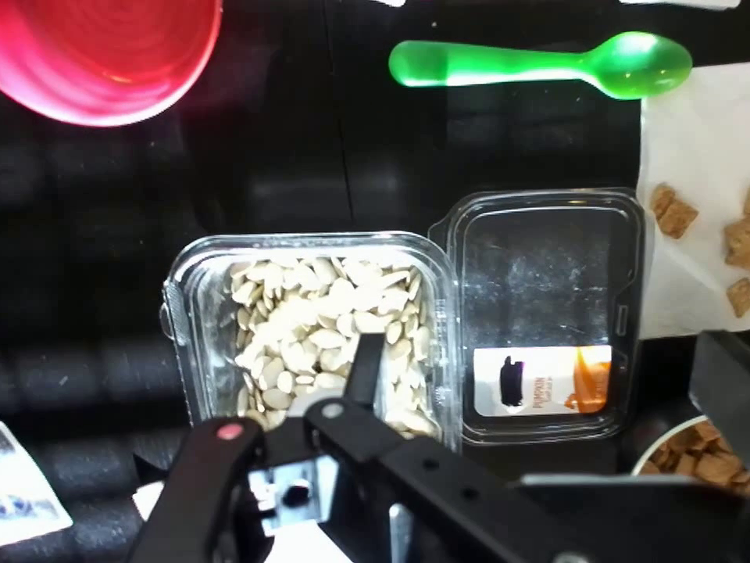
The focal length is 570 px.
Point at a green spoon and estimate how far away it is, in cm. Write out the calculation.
Pixel: (510, 65)
Edges: (388, 66), (692, 66)
Size in pixels = 692 − 388 = 304 px
Physical size ≈ 16.1 cm
Distance = focal length × physical size / size in pixels = 570 × 16.1 / 304 = 30.2 cm
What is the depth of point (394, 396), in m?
0.329
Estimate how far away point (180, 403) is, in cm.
37.4
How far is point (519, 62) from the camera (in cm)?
30.4
